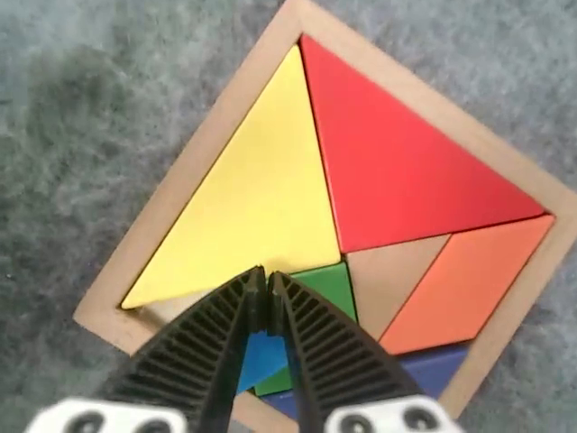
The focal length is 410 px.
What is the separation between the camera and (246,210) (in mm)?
129

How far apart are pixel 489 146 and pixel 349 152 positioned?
0.046 metres

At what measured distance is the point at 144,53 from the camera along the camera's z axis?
0.443 ft

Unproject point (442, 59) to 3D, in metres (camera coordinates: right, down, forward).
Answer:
(0.054, -0.052, 0.141)

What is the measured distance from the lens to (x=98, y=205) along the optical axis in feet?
0.443

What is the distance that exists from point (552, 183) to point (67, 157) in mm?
159

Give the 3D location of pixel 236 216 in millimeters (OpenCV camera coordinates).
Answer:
(-15, 1, 129)

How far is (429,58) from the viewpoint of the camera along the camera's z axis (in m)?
0.140

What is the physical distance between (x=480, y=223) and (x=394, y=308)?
39 millimetres

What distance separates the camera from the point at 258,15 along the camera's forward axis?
13.6 centimetres

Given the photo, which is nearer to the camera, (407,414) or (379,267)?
(407,414)

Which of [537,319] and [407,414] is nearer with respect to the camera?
[407,414]

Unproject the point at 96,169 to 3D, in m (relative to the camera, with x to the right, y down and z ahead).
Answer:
(-0.062, -0.014, 0.135)

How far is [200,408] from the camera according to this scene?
7.7 centimetres

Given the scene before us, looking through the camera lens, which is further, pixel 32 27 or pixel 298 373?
pixel 32 27

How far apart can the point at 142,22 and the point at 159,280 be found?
84 mm

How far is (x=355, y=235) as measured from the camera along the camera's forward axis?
0.131 m

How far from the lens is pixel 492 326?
136mm

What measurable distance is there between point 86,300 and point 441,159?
4.74 inches

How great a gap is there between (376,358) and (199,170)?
0.075 m

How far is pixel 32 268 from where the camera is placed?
135mm
